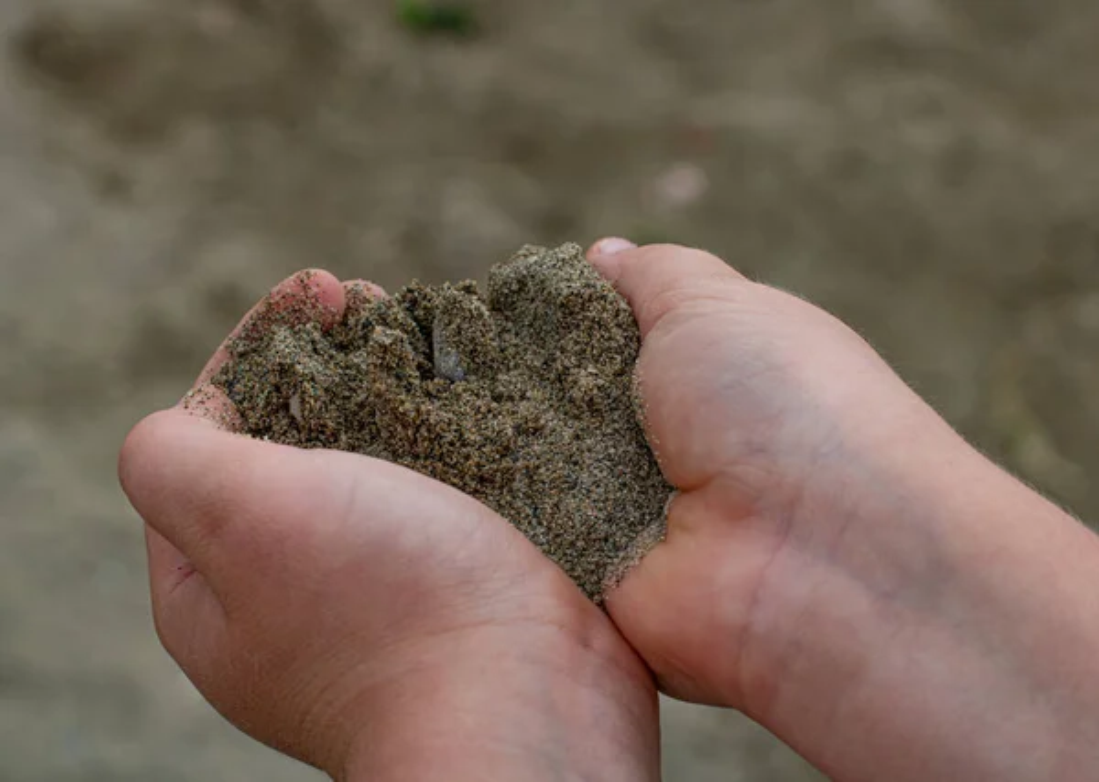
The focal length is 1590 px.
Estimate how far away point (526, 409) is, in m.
0.26
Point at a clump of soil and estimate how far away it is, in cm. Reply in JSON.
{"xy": [482, 403], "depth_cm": 26.3}
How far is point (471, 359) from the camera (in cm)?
27.1
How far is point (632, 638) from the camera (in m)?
0.25
